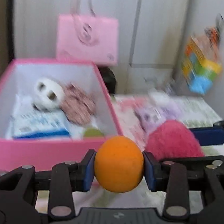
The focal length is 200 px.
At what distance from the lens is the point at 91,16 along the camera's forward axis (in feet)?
3.096

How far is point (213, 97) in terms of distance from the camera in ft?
3.138

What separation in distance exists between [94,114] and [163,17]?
3.128 ft

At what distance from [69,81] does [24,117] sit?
0.496 ft

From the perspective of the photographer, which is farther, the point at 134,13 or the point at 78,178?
the point at 134,13

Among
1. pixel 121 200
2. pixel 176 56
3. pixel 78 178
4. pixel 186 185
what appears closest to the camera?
pixel 186 185

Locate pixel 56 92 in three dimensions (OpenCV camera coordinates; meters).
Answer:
(-0.124, -0.044, 0.430)

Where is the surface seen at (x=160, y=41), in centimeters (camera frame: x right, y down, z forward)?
(30.9, -45.4, 119.4)

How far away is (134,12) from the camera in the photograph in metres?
1.042

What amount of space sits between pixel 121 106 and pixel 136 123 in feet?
0.253

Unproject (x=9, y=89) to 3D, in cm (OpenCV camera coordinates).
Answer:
(-22.3, -4.7, 38.5)

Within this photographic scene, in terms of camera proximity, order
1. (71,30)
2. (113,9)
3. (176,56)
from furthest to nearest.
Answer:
1. (176,56)
2. (113,9)
3. (71,30)

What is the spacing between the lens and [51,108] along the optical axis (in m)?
0.431

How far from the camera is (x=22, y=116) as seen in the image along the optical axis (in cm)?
41.0

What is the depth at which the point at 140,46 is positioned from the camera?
3.874 feet

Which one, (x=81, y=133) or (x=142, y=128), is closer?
(x=81, y=133)

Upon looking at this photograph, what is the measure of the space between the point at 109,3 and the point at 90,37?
0.806 feet

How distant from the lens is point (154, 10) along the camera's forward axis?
1.063 metres

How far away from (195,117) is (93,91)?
298mm

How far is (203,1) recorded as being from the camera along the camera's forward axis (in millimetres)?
983

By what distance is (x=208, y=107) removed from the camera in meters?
0.601

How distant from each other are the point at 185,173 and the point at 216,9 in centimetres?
112.9

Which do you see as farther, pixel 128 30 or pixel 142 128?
pixel 128 30
